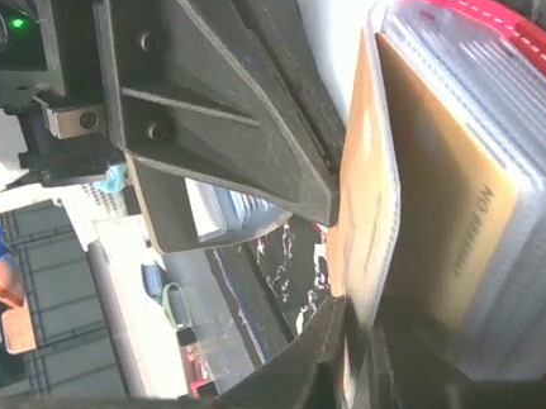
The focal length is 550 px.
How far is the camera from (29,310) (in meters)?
2.76

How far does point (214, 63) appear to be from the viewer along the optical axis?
172mm

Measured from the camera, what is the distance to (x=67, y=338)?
2695mm

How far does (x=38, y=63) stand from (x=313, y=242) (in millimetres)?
158

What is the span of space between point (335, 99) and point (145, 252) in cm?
95.0

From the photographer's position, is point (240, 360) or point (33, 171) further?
point (240, 360)

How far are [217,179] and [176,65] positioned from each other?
3.8cm

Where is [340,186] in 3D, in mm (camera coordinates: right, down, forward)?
(19, -5, 154)

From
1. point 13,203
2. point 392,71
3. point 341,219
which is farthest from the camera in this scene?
point 13,203

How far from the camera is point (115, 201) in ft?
3.91

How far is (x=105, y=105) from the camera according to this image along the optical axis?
0.648ft

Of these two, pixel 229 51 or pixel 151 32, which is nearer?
pixel 229 51

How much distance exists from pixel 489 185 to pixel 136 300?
3.355ft

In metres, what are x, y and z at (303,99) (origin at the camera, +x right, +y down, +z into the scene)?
(0.009, -0.030, 0.163)

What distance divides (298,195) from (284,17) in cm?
5.4

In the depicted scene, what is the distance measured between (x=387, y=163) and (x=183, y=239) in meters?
0.19

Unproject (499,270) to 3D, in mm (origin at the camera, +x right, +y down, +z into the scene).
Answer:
(40, 12, 91)

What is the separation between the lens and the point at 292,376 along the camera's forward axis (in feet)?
0.29

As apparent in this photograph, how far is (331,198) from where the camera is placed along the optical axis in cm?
15.6

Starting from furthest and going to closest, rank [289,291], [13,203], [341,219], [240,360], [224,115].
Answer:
[13,203], [240,360], [289,291], [224,115], [341,219]

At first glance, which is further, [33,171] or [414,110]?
[33,171]

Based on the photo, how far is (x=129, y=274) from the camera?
1053 mm

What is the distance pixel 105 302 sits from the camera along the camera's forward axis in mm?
2668
